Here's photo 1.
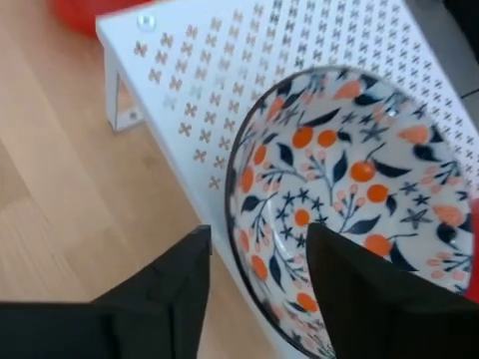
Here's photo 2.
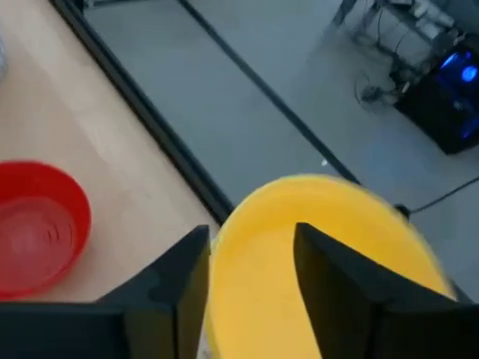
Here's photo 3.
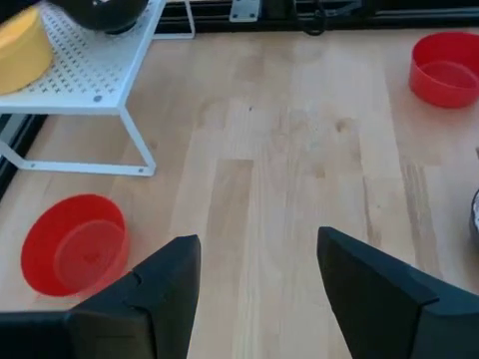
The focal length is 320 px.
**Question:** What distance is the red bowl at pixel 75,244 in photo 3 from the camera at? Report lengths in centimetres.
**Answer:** 38.8

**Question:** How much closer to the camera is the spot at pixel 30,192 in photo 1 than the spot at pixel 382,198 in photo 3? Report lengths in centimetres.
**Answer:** 14.1

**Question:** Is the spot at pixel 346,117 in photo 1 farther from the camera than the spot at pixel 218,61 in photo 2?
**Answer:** no

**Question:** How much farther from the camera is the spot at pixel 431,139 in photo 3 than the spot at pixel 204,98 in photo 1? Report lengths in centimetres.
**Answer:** 26.0

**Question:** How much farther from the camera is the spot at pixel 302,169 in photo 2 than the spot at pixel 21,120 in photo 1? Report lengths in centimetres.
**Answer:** 132.7

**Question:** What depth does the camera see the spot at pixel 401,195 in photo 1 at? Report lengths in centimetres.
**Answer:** 16.4

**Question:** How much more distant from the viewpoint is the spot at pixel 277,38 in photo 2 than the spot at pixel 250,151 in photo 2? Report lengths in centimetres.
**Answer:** 56.7

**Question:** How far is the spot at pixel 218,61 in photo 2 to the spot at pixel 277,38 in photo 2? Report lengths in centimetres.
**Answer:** 54.0

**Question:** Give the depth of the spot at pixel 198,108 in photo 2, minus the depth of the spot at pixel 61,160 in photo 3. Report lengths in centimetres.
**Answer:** 110.9

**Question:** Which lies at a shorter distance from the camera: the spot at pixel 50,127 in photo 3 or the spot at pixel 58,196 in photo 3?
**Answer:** spot at pixel 58,196 in photo 3

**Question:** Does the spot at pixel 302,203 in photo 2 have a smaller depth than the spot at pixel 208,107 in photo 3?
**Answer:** yes

